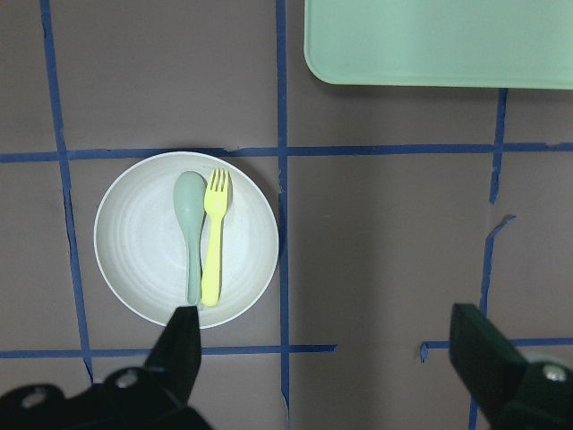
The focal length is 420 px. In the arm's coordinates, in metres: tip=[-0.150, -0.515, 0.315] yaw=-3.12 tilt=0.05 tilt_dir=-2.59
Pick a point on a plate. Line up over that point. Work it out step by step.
Plate: at (138, 237)
Going straight down, the gripper lands at: (297, 197)
Gap right in the image ≈ -0.182 m
Gap up in the image ≈ -0.042 m
Image right, in the arm's axes = (cos(yaw), sin(yaw)) = (cos(-3.12), sin(-3.12)) = (-1.000, -0.022)
Image up, in the arm's axes = (-sin(yaw), cos(yaw)) = (0.022, -1.000)
Move = gap right · image right + gap up · image up = -0.182 · (-1.000, -0.022) + (-0.042) · (0.022, -1.000) = (0.181, 0.046) m
New position = tip + move = (-0.150, -0.515) + (0.181, 0.046) = (0.031, -0.469) m
Length of the move = √(0.181² + 0.046²) = 0.187 m
Lined up already (within 0.02 m)? 0.187 ≥ 0.02, so no
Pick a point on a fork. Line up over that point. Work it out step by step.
Fork: at (216, 201)
Going straight down, the gripper lands at: (297, 197)
Gap right in the image ≈ -0.088 m
Gap up in the image ≈ 0.001 m
Image right, in the arm's axes = (cos(yaw), sin(yaw)) = (cos(-3.12), sin(-3.12)) = (-1.000, -0.022)
Image up, in the arm's axes = (-sin(yaw), cos(yaw)) = (0.022, -1.000)
Move = gap right · image right + gap up · image up = -0.088 · (-1.000, -0.022) + 0.001 · (0.022, -1.000) = (0.088, 0.001) m
New position = tip + move = (-0.150, -0.515) + (0.088, 0.001) = (-0.062, -0.514) m
Length of the move = √(0.088² + 0.001²) = 0.088 m
Lined up already (within 0.02 m)? 0.088 ≥ 0.02, so no
